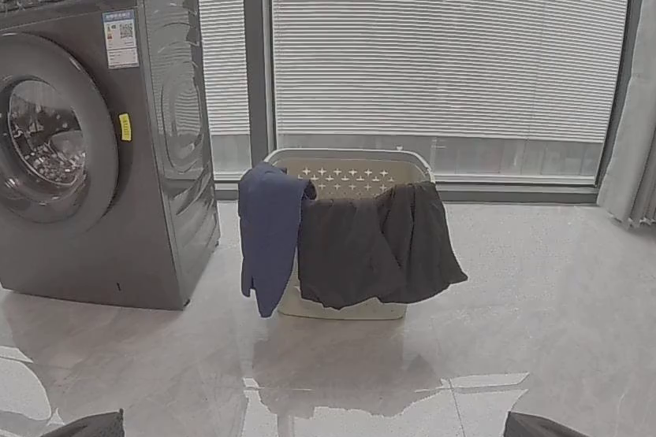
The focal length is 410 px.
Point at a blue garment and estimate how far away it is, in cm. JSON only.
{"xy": [273, 198], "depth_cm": 79.7}
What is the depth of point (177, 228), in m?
0.940
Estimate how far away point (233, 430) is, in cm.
69.2
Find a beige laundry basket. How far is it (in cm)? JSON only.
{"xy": [341, 172], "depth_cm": 105.6}
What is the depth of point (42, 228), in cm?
91.7
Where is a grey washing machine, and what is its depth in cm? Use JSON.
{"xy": [68, 68], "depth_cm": 70.6}
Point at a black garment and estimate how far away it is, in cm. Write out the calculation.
Position in the image: (384, 248)
Endpoints: (298, 264), (449, 235)
Apparent size = sqrt((449 - 298)**2 + (264 - 235)**2) = 154 px
True size ~ 31.3 cm
Distance = focal length * true size / apparent size = 410 * 31.3 / 154 = 83.3 cm
